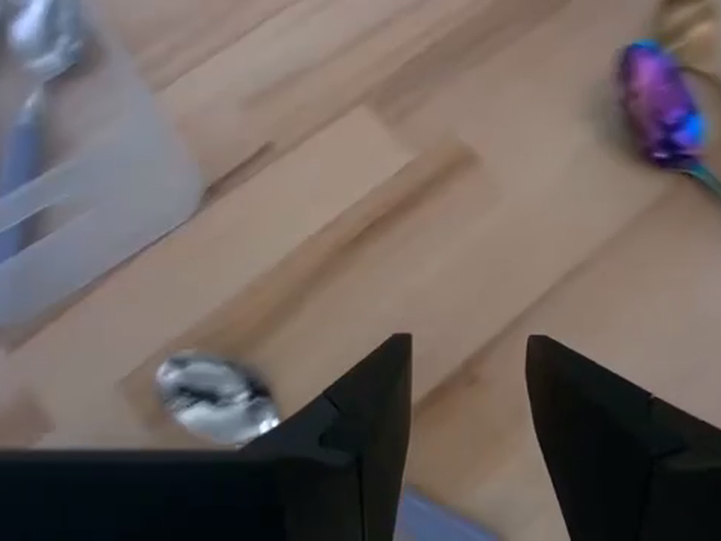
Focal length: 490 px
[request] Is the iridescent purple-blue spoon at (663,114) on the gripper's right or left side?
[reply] Easy: right.
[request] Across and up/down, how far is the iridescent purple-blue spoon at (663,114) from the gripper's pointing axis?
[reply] Move the gripper 0.100 meters right and 0.048 meters up.
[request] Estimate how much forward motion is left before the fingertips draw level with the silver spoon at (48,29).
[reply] About 0.162 meters.
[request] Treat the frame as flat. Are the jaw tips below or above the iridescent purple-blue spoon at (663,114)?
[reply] The jaw tips appear below the iridescent purple-blue spoon at (663,114) in the frame.
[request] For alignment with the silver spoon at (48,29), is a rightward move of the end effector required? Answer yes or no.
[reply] No.
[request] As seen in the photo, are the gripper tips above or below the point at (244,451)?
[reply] In the photo, the gripper tips are above the point at (244,451).
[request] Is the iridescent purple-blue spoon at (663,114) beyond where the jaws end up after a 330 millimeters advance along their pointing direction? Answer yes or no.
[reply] No.
